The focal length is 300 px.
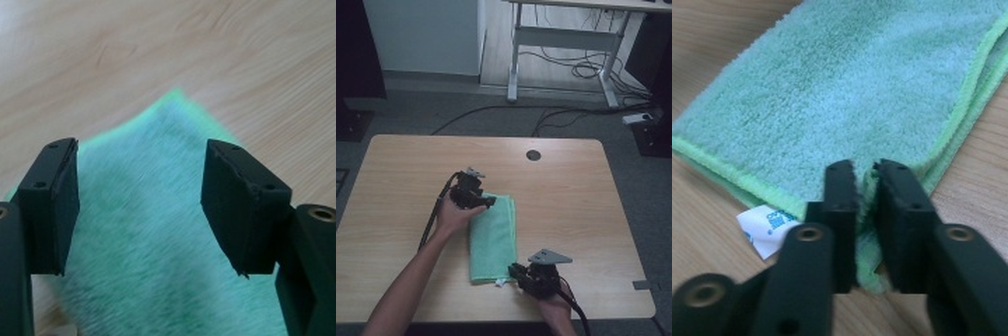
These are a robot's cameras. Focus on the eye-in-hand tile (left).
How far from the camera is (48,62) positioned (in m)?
0.17

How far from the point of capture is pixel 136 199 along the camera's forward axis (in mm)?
150

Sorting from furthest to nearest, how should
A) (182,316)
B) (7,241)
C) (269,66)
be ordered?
(269,66) → (182,316) → (7,241)

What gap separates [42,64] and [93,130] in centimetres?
5.3

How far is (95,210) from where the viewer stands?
0.461 feet

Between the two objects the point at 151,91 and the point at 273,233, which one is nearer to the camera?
the point at 273,233

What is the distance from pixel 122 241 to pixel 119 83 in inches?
3.82

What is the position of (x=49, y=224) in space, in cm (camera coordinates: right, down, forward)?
(-3.1, 1.5, 7.6)

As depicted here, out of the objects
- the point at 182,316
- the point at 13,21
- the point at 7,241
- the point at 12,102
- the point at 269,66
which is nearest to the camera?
the point at 7,241

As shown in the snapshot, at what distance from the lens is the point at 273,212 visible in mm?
82

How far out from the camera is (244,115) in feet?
0.65

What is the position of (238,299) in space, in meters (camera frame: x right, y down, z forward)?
(0.030, 0.056, 0.136)

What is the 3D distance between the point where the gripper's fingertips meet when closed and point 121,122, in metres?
0.07

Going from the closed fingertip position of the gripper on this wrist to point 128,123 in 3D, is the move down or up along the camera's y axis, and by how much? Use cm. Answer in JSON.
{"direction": "up", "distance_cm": 2.0}

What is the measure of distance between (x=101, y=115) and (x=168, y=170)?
49 millimetres

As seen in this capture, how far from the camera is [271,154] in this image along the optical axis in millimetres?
192

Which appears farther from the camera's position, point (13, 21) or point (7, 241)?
point (13, 21)

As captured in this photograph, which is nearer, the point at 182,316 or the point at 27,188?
the point at 27,188

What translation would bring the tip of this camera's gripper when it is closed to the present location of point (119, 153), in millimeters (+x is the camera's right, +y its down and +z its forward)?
(-14, -3, 53)

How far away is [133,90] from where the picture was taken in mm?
183

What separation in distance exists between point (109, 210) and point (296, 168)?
11.6 cm

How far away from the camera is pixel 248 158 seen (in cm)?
9.8

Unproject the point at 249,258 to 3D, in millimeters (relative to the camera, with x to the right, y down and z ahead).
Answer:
(22, 24, 86)

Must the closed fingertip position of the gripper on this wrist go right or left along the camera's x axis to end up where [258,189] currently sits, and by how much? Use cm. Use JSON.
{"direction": "right", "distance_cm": 3.4}

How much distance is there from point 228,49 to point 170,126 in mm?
85

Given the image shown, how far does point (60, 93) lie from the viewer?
168 millimetres

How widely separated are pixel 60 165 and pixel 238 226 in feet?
0.18
